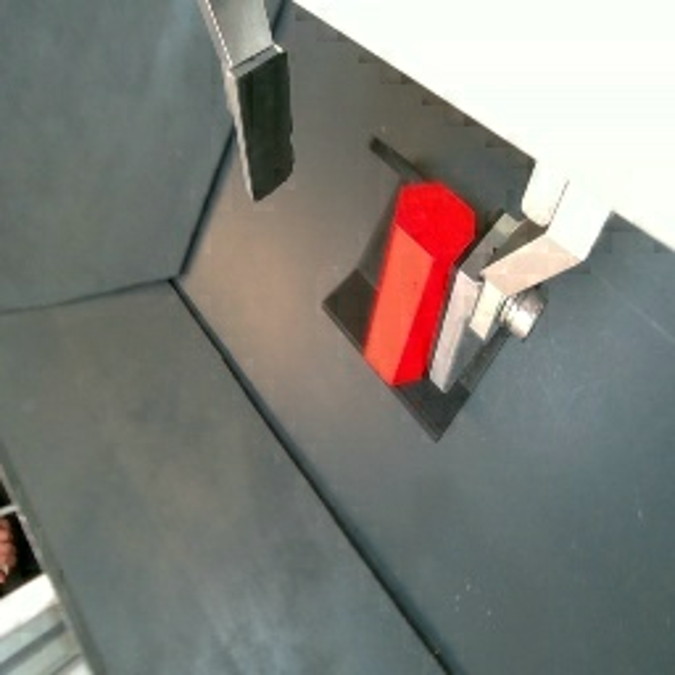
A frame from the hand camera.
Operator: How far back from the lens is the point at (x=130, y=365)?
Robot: Roughly 16.8 inches from the viewpoint.
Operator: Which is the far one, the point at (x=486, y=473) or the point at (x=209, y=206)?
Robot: the point at (x=209, y=206)
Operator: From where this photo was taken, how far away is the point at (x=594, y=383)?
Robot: Roughly 10.8 inches from the viewpoint.
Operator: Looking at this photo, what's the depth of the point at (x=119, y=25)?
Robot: It's roughly 14.0 inches from the lens.
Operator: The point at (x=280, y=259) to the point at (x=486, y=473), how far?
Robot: Roughly 8.9 inches in a straight line.
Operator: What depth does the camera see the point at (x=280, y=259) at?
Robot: 15.4 inches or so.
